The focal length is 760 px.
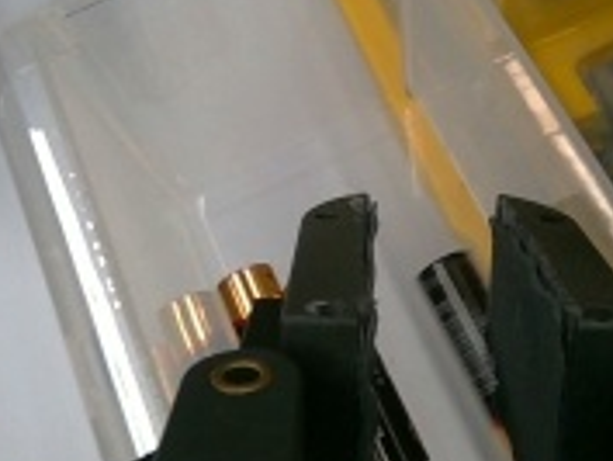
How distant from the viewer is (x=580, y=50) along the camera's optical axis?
195 mm

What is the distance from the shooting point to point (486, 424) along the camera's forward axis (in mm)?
281

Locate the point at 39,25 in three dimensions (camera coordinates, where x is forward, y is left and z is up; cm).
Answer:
(12.3, 4.3, 3.3)

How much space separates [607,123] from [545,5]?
0.115 ft

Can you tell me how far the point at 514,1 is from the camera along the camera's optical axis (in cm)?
17.9

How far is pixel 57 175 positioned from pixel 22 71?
0.019 meters

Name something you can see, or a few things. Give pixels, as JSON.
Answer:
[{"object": "copper cap", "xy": [247, 292]}, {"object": "clear plastic drawer", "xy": [143, 98]}]

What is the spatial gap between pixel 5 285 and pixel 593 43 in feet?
0.820

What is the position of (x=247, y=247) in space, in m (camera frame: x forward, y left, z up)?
(0.317, 0.024, -0.007)

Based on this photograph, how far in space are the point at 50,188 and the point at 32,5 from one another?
294 mm

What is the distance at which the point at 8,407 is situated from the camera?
305mm

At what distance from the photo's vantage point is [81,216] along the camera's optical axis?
11.3 centimetres

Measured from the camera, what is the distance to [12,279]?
324 millimetres

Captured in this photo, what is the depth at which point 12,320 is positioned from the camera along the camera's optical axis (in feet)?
1.042

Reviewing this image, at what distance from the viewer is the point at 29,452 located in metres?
0.298
